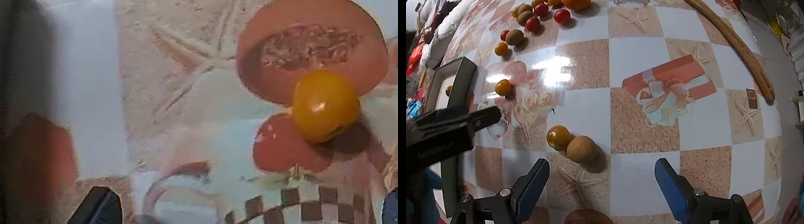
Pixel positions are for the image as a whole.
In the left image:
> Judging by the image, how wide do you think the lone orange cherry tomato near x=325, y=107 is (millimetres)?
22
